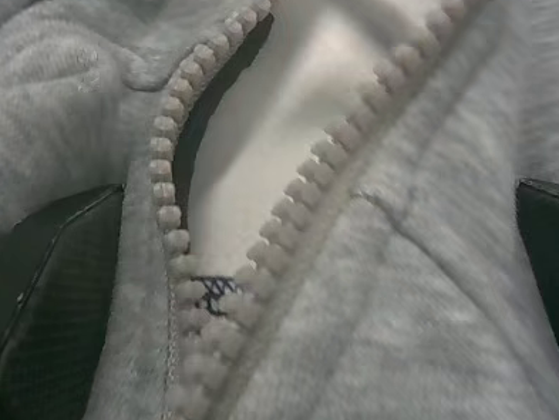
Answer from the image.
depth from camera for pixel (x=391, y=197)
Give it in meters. 0.082 m from the camera.
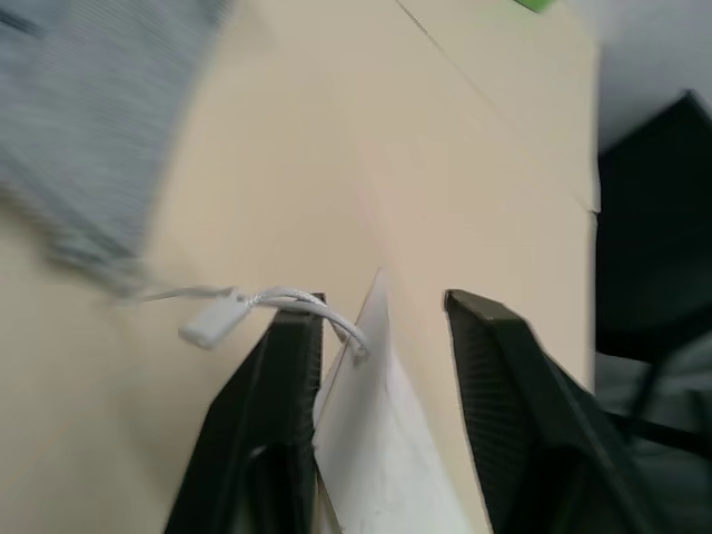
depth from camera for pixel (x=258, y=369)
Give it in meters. 0.069 m from the camera.
